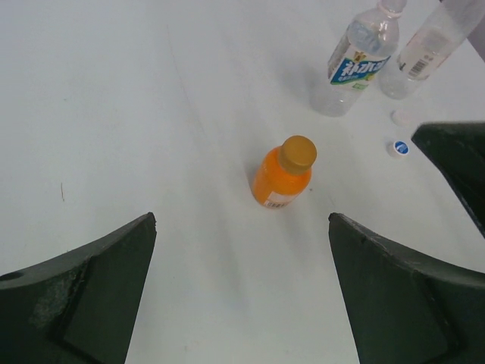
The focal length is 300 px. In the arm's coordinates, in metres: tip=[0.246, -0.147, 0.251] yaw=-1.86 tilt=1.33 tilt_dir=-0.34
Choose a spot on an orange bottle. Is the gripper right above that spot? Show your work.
Orange bottle: at (283, 176)
Spot straight below the gripper: (208, 282)
Error right in the picture: about 0.076 m
Error up in the picture: about 0.108 m
Picture right, in the arm's axes = (cos(yaw), sin(yaw)) = (cos(-1.86), sin(-1.86)) = (-0.285, -0.958)
Picture up, in the arm's axes = (-sin(yaw), cos(yaw)) = (0.958, -0.285)
Move = error right * picture right + error up * picture up = 0.076 * (-0.285, -0.958) + 0.108 * (0.958, -0.285) = (0.082, -0.104) m
Target = tip + move = (0.246, -0.147) + (0.082, -0.104) = (0.328, -0.251) m
Length of the move = sqrt(0.082^2 + (-0.104)^2) = 0.132 m
Lined up (within 0.02 m)? 0.132 >= 0.02, so no
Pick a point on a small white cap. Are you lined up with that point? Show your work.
Small white cap: at (398, 148)
Spot straight below the gripper: (208, 282)
Error right in the picture: about 0.303 m
Error up in the picture: about 0.216 m
Picture right, in the arm's axes = (cos(yaw), sin(yaw)) = (cos(-1.86), sin(-1.86)) = (-0.285, -0.958)
Picture up, in the arm's axes = (-sin(yaw), cos(yaw)) = (0.958, -0.285)
Move = error right * picture right + error up * picture up = 0.303 * (-0.285, -0.958) + 0.216 * (0.958, -0.285) = (0.121, -0.352) m
Target = tip + move = (0.246, -0.147) + (0.121, -0.352) = (0.367, -0.499) m
Length of the move = sqrt(0.121^2 + (-0.352)^2) = 0.372 m
Lined up (within 0.02 m)? 0.372 >= 0.02, so no
